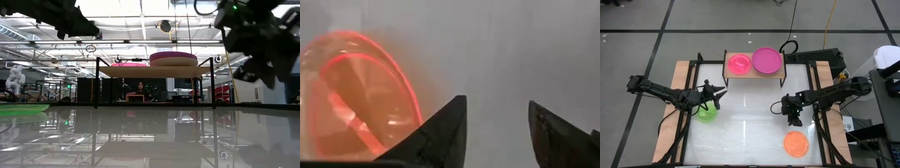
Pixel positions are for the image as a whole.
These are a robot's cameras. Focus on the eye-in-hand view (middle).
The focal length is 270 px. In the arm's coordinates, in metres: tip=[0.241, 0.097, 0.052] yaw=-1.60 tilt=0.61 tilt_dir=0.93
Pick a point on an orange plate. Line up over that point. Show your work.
Orange plate: pixel (353, 99)
Going straight down, the gripper lands at: (535, 88)
Gap right in the picture ≈ -0.156 m
Gap up in the picture ≈ -0.021 m
Picture right, in the arm's axes = (cos(yaw), sin(yaw)) = (cos(-1.60), sin(-1.60)) = (-0.029, -1.000)
Picture up, in the arm's axes = (-sin(yaw), cos(yaw)) = (1.000, -0.029)
Move = gap right × picture right + gap up × picture up = -0.156 × (-0.029, -1.000) + (-0.021) × (1.000, -0.029) = (-0.016, 0.157) m
New position = tip + move = (0.241, 0.097) + (-0.016, 0.157) = (0.225, 0.254) m
Length of the move = √((-0.016)² + 0.157²) = 0.158 m
Lined up to begin with (within 0.02 m)? 0.158 ≥ 0.02, so no
